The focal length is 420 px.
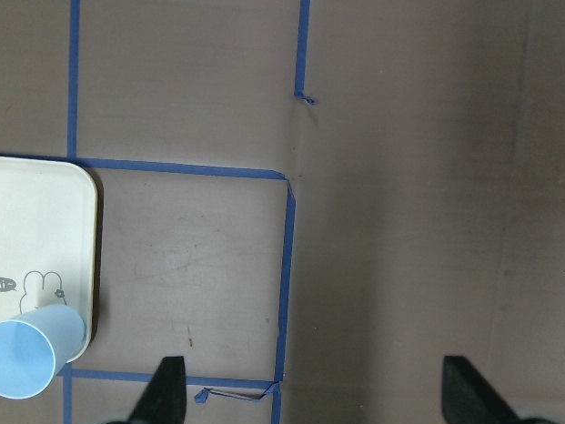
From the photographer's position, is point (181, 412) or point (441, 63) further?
point (441, 63)

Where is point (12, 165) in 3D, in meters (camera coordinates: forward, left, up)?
(0.458, 0.293, 0.051)

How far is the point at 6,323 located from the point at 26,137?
0.639ft

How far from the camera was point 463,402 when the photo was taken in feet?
0.420

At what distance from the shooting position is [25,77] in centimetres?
45.1

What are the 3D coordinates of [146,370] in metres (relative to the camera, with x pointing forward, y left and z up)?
(0.482, 0.156, -0.181)

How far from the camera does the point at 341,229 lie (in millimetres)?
465

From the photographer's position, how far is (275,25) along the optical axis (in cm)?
44.5

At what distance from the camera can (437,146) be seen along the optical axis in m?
0.456

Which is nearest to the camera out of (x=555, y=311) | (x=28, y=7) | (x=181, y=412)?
(x=181, y=412)

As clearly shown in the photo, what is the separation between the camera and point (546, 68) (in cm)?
44.9

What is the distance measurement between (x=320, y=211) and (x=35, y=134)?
1.048 feet

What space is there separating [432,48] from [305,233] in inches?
9.41

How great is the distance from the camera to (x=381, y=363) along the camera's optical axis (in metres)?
0.480

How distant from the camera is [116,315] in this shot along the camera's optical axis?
477 millimetres

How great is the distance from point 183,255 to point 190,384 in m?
0.150

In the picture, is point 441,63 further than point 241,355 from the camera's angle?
No

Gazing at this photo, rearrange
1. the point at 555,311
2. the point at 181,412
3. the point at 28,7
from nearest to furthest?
the point at 181,412 < the point at 28,7 < the point at 555,311

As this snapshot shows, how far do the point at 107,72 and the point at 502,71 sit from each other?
421 millimetres

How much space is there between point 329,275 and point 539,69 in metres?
0.315

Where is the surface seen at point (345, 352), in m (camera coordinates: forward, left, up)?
(0.479, -0.071, -0.160)

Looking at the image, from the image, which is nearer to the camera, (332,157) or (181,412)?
(181,412)

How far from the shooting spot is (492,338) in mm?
477
